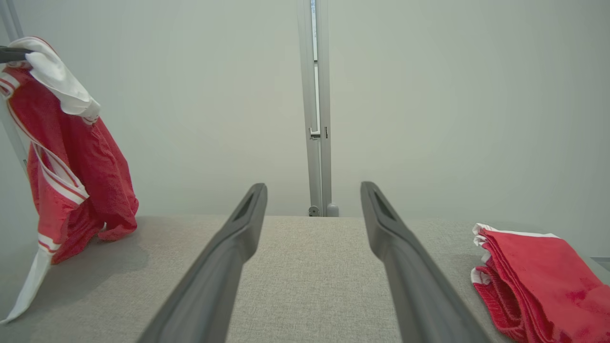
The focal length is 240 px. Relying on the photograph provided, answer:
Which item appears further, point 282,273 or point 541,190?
point 541,190

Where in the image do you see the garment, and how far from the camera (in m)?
(71, 156), 0.324 m

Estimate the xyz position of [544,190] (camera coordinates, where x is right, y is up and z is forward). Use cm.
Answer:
(62.3, -5.3, 57.8)

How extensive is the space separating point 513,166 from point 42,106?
910mm

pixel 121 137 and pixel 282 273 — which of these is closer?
pixel 282 273

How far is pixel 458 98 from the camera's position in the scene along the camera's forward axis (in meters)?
0.558

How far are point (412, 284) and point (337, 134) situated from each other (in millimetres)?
585

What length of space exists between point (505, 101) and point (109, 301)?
33.00 inches

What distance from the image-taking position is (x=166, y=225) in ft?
1.494

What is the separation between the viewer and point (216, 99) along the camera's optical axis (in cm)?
65.7

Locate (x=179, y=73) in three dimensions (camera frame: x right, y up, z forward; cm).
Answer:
(-34.8, 27.3, 65.3)

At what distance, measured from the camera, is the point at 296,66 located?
0.605 m

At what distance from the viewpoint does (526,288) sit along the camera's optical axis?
215 millimetres

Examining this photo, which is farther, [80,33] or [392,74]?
[80,33]

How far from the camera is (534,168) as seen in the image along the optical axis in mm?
567

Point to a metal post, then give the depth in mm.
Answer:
(311, 109), 625 mm

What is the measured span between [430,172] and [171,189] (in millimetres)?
783

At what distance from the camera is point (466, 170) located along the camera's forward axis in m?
0.598

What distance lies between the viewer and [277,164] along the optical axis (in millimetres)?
676
